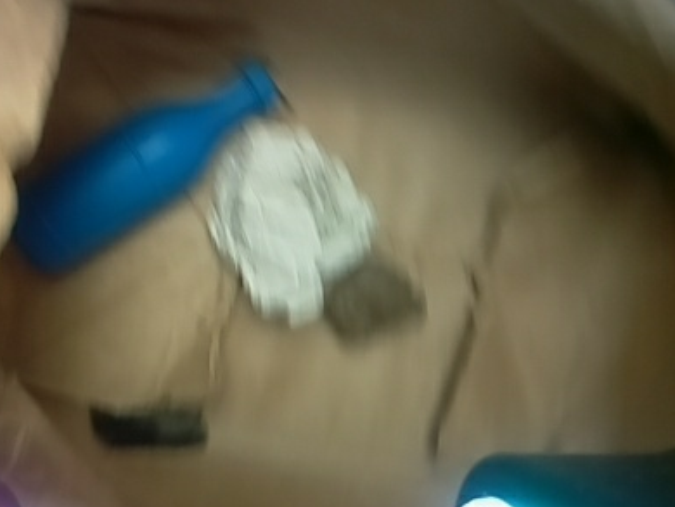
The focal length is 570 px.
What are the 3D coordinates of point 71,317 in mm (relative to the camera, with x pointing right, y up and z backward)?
(-106, -25, -217)

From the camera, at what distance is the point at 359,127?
0.25m

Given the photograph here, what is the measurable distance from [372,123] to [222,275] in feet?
0.30

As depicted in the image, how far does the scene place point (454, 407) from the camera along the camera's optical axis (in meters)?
0.26

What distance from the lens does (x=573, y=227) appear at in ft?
0.88

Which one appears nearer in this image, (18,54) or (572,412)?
(18,54)

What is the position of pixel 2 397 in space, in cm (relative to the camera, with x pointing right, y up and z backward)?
(-7.5, -3.2, -11.6)

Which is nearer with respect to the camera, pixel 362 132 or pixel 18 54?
pixel 18 54

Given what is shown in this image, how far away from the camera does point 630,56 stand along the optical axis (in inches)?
7.11

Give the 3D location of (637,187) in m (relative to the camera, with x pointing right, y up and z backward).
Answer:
(0.128, 0.028, -0.266)

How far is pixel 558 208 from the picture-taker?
266mm

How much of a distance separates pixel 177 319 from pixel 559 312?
167 millimetres

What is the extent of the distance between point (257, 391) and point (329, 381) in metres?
0.03

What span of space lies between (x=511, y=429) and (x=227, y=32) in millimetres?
209

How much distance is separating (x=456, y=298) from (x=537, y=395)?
5.7 centimetres

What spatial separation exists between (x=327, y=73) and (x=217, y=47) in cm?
4.7

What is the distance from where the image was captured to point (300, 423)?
9.61 inches

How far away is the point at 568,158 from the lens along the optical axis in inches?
10.45

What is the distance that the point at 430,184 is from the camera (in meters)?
0.26

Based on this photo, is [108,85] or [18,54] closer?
[18,54]

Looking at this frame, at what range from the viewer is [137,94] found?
22.4 centimetres
